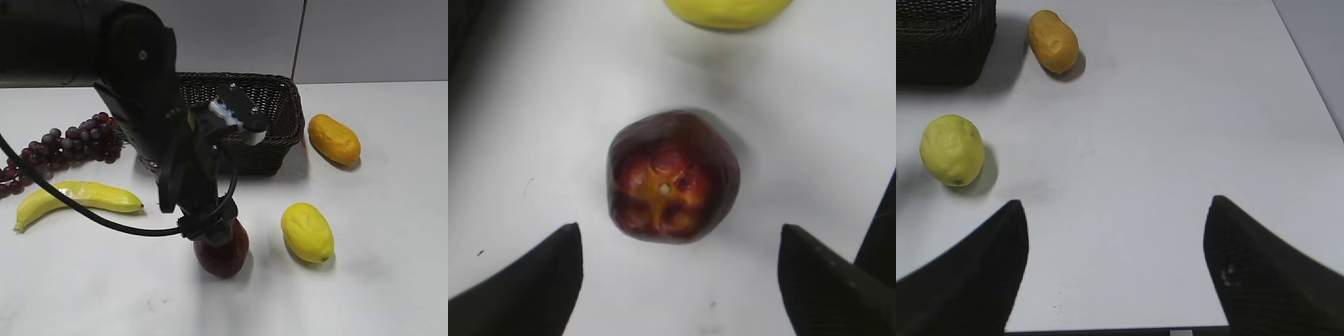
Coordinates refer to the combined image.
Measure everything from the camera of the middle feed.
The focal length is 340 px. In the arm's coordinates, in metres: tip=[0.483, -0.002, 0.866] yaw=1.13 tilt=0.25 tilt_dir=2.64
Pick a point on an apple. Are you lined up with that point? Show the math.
Apple: at (671, 175)
Spot straight below the gripper: (676, 228)
Gap right in the picture: about -0.003 m
Gap up in the picture: about 0.022 m
Picture right, in the arm's axes = (cos(yaw), sin(yaw)) = (cos(1.13), sin(1.13)) = (0.427, 0.904)
Picture up, in the arm's axes = (-sin(yaw), cos(yaw)) = (-0.904, 0.427)
Move = gap right * picture right + gap up * picture up = -0.003 * (0.427, 0.904) + 0.022 * (-0.904, 0.427) = (-0.021, 0.007) m
Target = tip + move = (0.483, -0.002) + (-0.021, 0.007) = (0.462, 0.005) m
Length of the move = sqrt((-0.021)^2 + 0.007^2) = 0.022 m
Lined up (within 0.02 m)? 0.022 >= 0.02, so no
